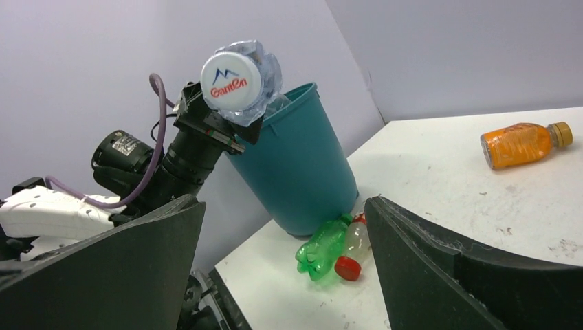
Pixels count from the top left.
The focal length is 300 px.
By how much, and which way, is the white cap off to the side of the gripper?
Options: 3 cm right | 3 cm left
-> 3 cm left
How close are the fingertips to the round teal-blue plastic bin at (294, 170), distance-wise?
Options: 75 cm | 40 cm | 139 cm
-> 40 cm
what's the side-to-side gap from the fingers to the green bottle
Options: 5 cm left | 5 cm right
-> 5 cm right
Along the approach direction, how far is the white cap past the fingertips?
Options: 9 cm | 3 cm | 4 cm | 6 cm
-> 6 cm
